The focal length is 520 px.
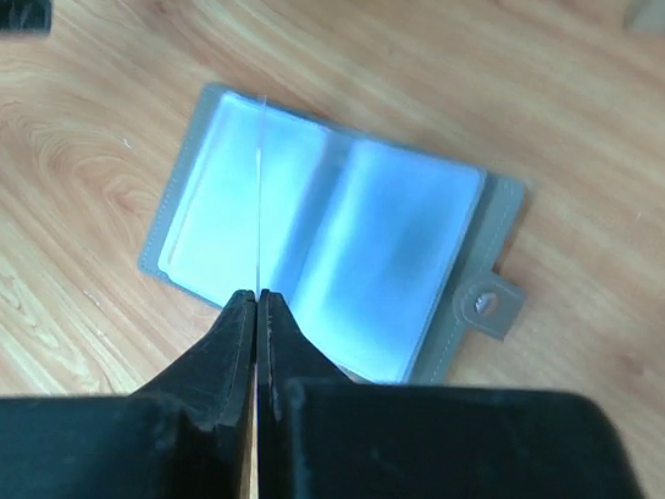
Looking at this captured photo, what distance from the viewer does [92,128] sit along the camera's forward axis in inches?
10.98

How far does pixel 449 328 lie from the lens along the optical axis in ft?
0.727

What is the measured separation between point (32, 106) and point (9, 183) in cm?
4.8

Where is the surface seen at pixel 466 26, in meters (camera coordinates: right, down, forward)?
(0.058, -0.099, 0.240)

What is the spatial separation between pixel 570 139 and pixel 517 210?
0.134 ft

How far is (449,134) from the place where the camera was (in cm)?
24.0

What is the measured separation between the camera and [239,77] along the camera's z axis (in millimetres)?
261

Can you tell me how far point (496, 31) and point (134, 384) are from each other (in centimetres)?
24.5

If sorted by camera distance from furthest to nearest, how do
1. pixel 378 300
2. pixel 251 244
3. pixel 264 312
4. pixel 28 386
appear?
pixel 28 386
pixel 251 244
pixel 378 300
pixel 264 312

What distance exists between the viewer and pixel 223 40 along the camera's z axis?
0.865ft

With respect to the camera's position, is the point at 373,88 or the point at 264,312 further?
the point at 373,88

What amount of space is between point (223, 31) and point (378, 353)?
0.583 ft

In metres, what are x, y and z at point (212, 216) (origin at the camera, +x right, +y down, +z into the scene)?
(-0.059, -0.016, 0.250)

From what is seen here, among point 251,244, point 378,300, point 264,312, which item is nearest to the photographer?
point 264,312

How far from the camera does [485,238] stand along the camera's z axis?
8.60 inches

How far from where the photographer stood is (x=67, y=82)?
28.3cm

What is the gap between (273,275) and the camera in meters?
0.243

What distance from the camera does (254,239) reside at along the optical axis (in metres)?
0.245

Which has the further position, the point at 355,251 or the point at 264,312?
the point at 355,251

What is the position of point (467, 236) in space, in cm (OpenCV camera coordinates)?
(5.3, -0.5, 21.8)

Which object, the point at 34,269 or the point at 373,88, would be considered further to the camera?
the point at 34,269

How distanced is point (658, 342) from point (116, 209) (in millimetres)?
256

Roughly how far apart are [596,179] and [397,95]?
8.9 centimetres
